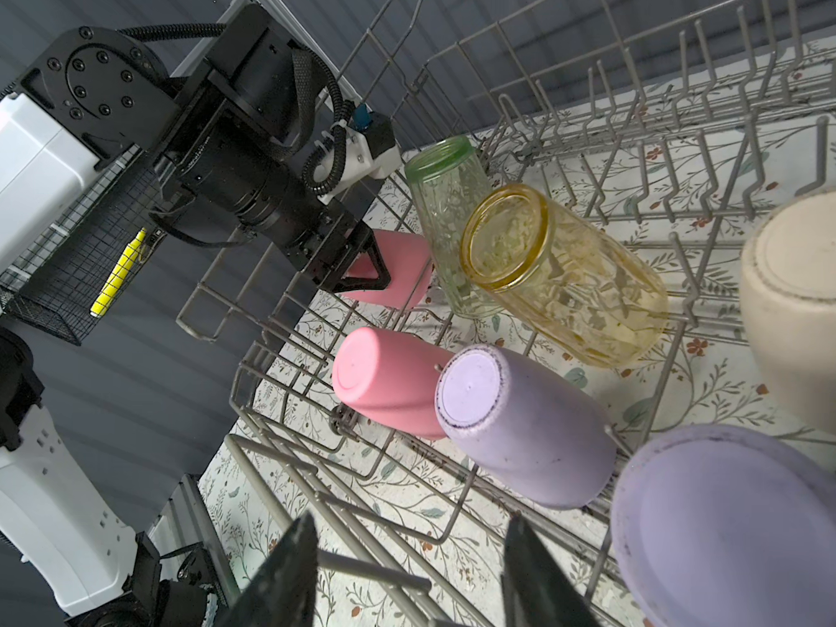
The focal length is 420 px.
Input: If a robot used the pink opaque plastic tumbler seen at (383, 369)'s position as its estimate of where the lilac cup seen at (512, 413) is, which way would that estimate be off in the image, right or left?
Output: left
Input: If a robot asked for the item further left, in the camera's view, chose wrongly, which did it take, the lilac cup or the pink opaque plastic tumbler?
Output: the lilac cup
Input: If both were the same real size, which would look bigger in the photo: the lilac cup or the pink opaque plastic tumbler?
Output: the lilac cup
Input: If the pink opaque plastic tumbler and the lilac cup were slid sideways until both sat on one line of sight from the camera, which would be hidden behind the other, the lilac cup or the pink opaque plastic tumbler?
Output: the pink opaque plastic tumbler
